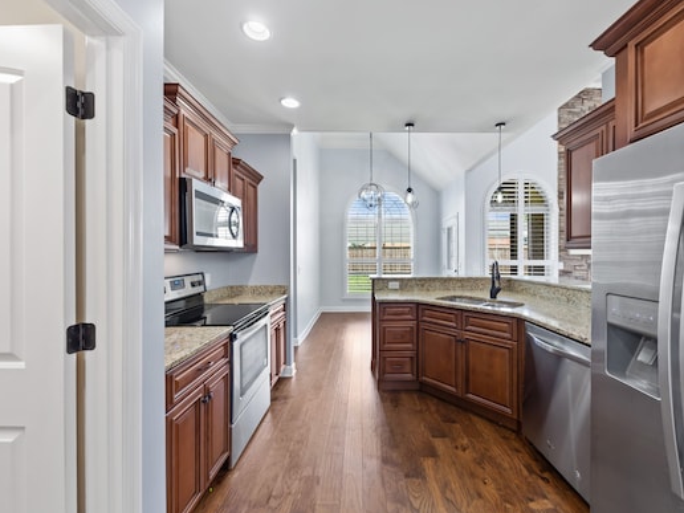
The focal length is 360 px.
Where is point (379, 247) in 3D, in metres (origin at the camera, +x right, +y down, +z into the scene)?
(0.91, -0.21, 8.39)

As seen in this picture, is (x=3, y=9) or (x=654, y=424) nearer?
(x=654, y=424)

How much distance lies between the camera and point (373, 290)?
399cm

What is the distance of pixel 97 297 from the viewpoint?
1091 mm

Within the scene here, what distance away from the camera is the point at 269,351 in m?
3.12

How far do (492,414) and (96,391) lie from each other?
2.64m

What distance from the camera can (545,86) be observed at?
2836mm

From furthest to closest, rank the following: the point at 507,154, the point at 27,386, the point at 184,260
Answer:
the point at 507,154 → the point at 184,260 → the point at 27,386

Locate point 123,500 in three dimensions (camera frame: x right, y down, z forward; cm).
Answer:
(-63, 71, 109)

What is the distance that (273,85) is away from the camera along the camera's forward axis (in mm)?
2960

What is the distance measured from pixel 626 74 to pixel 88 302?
2.08m

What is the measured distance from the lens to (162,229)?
133cm

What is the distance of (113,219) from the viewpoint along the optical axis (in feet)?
3.58

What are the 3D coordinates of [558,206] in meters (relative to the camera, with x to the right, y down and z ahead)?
(3.71, -0.86, 5.96)

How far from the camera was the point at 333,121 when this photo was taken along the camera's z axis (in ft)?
12.1

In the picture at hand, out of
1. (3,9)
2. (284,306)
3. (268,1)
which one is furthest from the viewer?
(284,306)

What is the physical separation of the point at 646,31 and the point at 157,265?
1.95 metres

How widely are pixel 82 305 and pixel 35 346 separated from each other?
0.15m

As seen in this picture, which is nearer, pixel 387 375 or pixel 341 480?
pixel 341 480

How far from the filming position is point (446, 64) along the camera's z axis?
2.54 metres

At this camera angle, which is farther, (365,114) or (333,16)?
(365,114)

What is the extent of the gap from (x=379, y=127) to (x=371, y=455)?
10.0ft

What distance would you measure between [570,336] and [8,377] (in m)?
2.31
